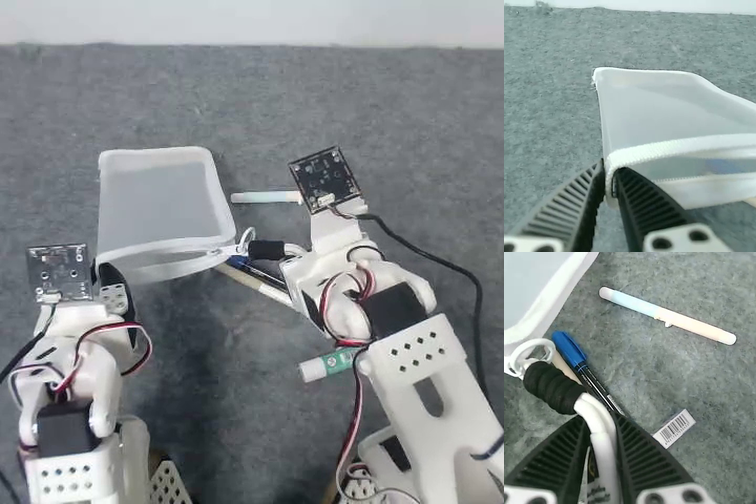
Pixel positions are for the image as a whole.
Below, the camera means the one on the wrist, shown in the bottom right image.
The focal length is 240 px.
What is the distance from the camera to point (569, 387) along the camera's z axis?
0.375 feet

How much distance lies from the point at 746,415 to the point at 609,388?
0.130 metres

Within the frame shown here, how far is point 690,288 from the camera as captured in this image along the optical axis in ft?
0.829

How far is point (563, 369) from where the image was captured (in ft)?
0.730

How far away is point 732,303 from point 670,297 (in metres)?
0.064

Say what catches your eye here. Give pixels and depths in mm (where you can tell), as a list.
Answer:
- blue-capped pen (572, 352): 224 mm
- zip pull ring (526, 356)
- pastel blue-and-peach pen (667, 316): 238 mm
- black grip (556, 389): 113 mm
- barcode sticker (674, 428): 202 mm

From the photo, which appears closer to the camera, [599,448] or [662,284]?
[599,448]

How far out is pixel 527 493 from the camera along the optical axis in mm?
72

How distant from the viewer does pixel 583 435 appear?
107 mm

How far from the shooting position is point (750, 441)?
22.0 cm

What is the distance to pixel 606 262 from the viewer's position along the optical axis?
25.7cm

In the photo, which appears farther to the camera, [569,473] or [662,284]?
[662,284]

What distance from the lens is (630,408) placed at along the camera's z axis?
22.3cm

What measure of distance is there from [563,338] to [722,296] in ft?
0.556

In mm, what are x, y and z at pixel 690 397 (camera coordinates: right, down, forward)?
(57, 18, 227)

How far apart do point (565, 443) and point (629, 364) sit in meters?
0.140

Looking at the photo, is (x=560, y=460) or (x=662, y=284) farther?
(x=662, y=284)

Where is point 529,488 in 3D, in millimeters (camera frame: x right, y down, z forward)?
(-32, 36, 75)
